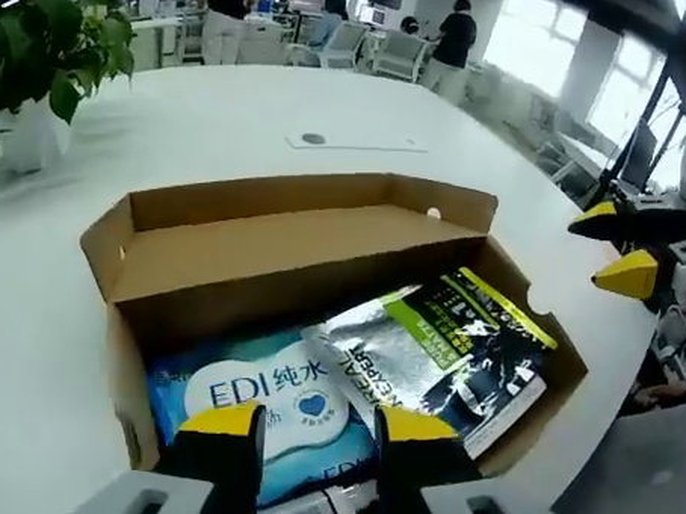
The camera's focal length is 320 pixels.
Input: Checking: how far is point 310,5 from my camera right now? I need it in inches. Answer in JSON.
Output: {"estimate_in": 91}
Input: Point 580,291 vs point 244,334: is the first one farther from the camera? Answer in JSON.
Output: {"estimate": true}
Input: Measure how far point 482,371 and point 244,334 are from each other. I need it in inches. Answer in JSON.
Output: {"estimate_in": 6}
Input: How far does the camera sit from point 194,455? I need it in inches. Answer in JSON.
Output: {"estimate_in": 3}
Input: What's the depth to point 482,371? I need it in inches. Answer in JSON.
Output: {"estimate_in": 7}
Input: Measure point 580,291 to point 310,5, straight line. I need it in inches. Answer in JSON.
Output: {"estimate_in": 125}
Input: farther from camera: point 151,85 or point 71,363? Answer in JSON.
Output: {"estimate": "point 151,85"}
